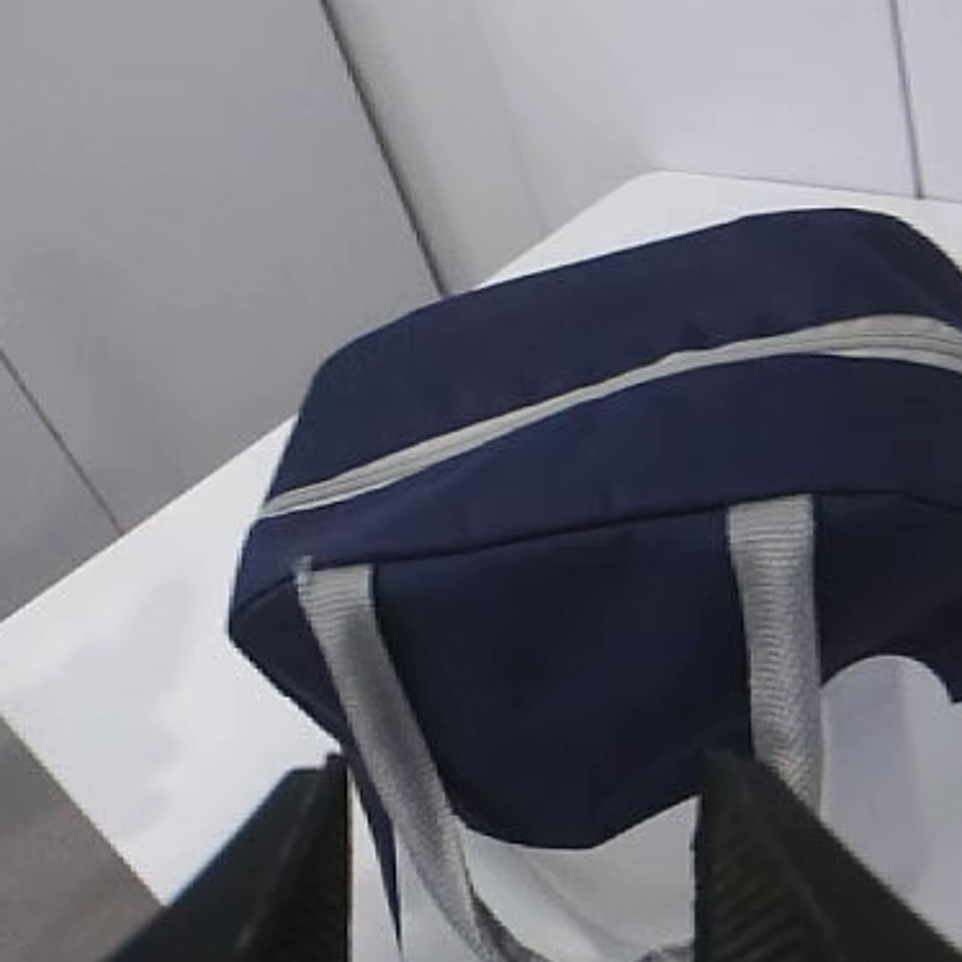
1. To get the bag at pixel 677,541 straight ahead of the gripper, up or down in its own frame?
down
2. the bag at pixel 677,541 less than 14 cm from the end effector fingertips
no
